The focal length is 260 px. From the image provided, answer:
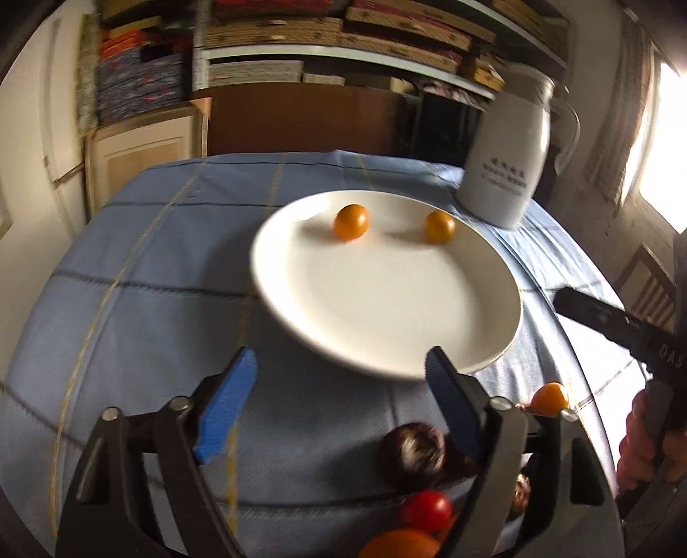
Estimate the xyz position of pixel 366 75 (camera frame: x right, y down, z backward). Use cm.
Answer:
(12.0, -91.5, -90.2)

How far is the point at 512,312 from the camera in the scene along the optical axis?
20.0 centimetres

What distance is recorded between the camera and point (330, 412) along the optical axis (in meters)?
0.159

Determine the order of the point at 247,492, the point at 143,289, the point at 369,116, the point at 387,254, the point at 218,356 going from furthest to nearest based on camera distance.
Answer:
the point at 369,116 → the point at 387,254 → the point at 143,289 → the point at 218,356 → the point at 247,492

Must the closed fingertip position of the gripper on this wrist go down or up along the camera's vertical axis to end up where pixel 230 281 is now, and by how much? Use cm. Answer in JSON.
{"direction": "up", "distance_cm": 3.6}

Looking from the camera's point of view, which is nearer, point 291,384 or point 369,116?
point 291,384

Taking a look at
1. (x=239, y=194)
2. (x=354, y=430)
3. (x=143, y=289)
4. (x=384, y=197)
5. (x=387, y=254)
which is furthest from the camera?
(x=239, y=194)

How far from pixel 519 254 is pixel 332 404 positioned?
357mm

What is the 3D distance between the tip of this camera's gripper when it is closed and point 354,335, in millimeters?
67

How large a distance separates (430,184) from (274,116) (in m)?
0.775

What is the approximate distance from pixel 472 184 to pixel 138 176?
0.637 m

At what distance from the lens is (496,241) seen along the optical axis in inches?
14.14

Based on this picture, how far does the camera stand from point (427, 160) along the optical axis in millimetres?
1028

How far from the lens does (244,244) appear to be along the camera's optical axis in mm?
273

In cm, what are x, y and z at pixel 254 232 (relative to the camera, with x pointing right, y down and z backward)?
(-9.8, -5.8, -28.9)

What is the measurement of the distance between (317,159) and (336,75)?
77.5 centimetres

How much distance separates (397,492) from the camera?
0.122 m

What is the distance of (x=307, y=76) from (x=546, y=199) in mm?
1433

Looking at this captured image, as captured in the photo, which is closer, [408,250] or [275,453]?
[275,453]

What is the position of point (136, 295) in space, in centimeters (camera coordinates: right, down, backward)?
(-19.6, 1.2, -19.9)

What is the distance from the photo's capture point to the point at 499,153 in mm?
331

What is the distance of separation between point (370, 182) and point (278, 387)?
0.377 meters

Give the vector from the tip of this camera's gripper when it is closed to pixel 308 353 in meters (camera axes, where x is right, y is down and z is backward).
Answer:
(-0.023, 0.018, -0.060)

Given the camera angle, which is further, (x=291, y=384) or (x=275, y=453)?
(x=291, y=384)

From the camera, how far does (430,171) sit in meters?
0.521

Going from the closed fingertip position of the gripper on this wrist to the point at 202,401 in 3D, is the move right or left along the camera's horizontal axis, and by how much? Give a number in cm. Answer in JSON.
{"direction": "left", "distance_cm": 4.2}

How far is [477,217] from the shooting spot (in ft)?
1.339
